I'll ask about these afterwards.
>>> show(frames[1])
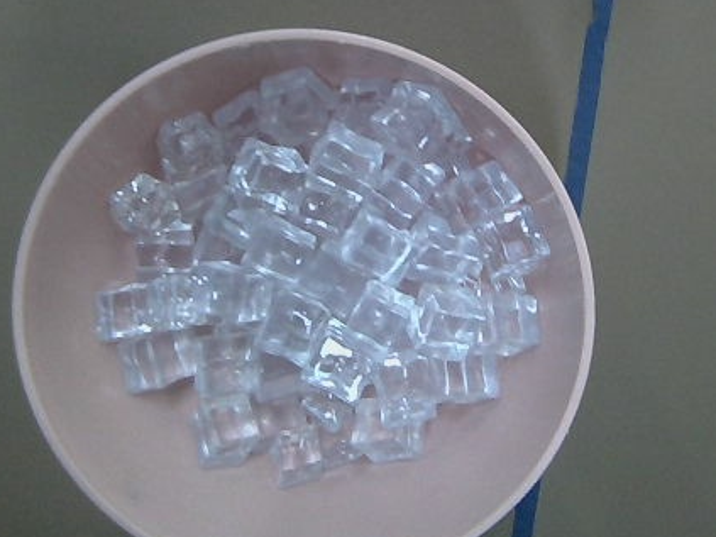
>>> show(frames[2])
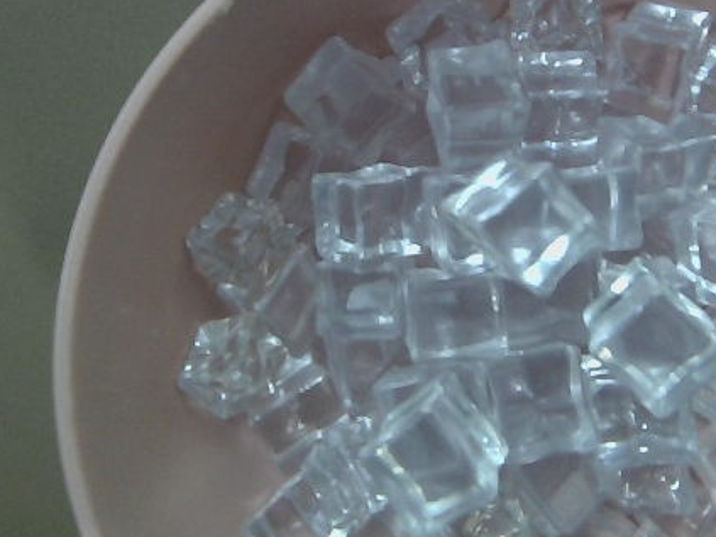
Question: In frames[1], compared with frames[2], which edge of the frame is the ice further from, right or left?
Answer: Right.

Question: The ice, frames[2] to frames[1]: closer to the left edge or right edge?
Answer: Left edge.

